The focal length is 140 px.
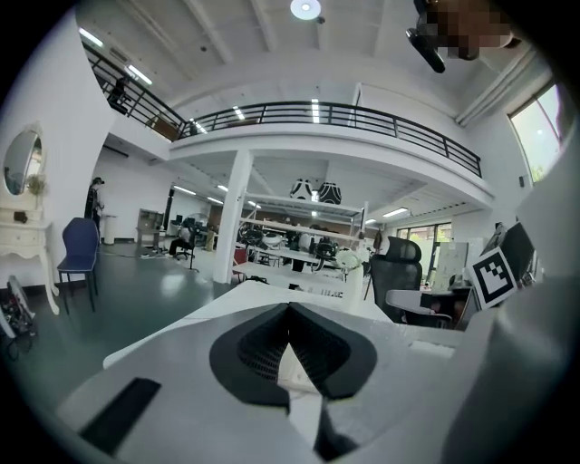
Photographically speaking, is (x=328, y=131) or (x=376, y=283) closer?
(x=376, y=283)

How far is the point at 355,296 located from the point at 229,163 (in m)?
3.777

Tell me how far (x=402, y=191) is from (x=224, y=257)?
155.79 inches

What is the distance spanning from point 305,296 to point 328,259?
1347 millimetres

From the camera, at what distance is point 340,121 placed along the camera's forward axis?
2.014m

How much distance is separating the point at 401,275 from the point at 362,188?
9.575ft

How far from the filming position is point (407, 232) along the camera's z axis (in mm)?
4330

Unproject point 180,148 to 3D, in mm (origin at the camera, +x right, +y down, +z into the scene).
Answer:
(-2593, -2065, 2488)

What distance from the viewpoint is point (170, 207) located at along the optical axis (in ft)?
14.598

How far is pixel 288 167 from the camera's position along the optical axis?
3.037 metres

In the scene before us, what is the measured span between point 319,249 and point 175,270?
2.789m

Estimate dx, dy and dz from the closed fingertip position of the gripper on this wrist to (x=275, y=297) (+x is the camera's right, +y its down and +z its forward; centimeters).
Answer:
(-6.5, 24.3, 47.4)

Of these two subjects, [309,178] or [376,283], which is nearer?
[376,283]

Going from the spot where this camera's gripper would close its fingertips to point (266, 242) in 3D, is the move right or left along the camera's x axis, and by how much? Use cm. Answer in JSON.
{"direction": "left", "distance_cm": 32.6}

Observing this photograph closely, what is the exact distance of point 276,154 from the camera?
214.2cm

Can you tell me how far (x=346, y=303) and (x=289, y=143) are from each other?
7.383ft

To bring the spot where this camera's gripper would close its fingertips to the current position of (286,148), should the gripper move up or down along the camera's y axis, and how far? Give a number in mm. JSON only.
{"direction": "up", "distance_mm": 1393}

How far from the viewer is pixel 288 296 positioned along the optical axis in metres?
0.618

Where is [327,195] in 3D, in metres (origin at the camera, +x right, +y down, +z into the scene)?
(0.610, -0.574, 1.988)

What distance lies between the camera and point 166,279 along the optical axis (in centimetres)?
173.7

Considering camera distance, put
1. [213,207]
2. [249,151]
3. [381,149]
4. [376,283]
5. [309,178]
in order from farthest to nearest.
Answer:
[213,207]
[309,178]
[249,151]
[381,149]
[376,283]

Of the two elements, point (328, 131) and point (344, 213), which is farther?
point (344, 213)

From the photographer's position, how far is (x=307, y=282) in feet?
6.979

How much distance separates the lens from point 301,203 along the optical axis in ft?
6.855

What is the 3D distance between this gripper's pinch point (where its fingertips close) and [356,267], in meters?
0.474

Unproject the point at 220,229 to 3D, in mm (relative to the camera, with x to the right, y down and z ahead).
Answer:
(-1098, -51, 2107)

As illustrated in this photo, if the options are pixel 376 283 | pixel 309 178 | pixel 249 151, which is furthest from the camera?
pixel 309 178
